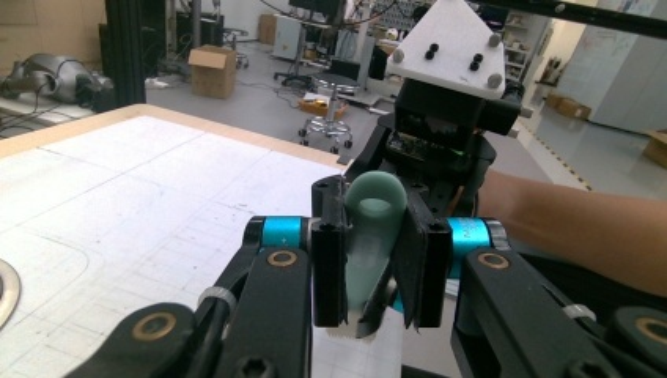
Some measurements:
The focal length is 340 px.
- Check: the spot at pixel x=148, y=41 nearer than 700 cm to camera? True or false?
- true
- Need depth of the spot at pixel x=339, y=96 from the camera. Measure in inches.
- roughly 134.0 in
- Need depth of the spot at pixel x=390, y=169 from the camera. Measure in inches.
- roughly 7.7 in
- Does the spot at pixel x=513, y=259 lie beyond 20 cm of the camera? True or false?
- false
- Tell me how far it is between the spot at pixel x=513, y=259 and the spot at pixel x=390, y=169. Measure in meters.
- roughly 0.130 m
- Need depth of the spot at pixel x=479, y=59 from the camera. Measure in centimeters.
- roughly 15.5 cm
